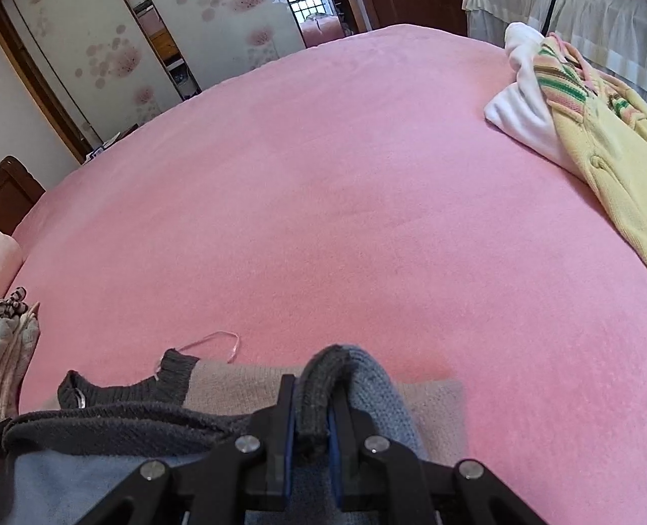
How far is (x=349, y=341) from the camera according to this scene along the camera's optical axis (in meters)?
0.171

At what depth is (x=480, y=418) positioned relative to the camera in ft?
0.398

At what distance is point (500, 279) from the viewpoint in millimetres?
167

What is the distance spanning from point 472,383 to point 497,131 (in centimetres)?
27.9

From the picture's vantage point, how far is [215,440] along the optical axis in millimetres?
131

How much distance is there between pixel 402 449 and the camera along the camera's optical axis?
68mm

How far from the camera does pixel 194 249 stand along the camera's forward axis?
282 mm

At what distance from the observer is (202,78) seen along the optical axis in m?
1.567

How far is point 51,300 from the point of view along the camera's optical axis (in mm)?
368

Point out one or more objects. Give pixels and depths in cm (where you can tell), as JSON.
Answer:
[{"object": "yellow cardigan", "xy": [621, 169]}, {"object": "white garment", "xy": [520, 113], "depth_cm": 25.1}]

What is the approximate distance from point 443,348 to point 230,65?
196.6 cm

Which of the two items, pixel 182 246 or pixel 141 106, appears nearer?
pixel 182 246

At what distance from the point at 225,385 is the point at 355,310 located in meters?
0.092

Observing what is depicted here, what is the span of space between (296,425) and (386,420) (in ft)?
0.112

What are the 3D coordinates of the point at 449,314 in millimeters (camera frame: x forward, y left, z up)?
(164, -72, -28)

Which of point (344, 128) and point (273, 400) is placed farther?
point (344, 128)

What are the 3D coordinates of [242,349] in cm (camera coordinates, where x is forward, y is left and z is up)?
(18.9, 5.3, -5.6)

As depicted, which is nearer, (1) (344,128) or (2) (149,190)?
(1) (344,128)
